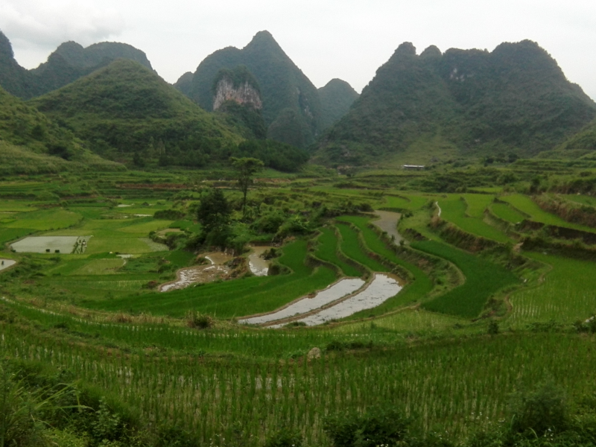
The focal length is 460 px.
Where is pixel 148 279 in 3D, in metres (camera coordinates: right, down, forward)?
(-5.94, 2.24, 18.38)

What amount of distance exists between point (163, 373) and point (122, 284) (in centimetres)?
1202

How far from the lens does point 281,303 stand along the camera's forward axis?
1329 cm

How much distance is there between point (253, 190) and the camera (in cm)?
4617

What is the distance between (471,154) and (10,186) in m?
64.1

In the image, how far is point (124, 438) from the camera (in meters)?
4.25

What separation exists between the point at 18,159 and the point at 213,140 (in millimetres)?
29422

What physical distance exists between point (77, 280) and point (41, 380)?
14024 mm

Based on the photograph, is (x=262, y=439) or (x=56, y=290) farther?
(x=56, y=290)

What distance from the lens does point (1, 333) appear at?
734cm

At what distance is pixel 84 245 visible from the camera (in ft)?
81.9

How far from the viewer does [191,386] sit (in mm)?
5763

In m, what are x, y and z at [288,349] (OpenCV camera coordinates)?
(-0.16, 2.10, 7.71)

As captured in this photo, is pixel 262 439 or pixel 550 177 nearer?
pixel 262 439

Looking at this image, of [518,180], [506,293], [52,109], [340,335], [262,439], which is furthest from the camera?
[52,109]

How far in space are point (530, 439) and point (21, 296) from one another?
12.8 metres

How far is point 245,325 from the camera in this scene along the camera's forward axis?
10.4 meters

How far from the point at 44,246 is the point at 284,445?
23974 mm

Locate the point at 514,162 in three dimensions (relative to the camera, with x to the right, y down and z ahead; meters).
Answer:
(22.95, -6.51, 49.18)

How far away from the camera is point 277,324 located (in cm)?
1140

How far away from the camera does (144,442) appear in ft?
14.0

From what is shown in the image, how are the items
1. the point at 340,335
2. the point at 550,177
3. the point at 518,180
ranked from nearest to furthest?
the point at 340,335 < the point at 550,177 < the point at 518,180

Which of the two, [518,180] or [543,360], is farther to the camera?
[518,180]
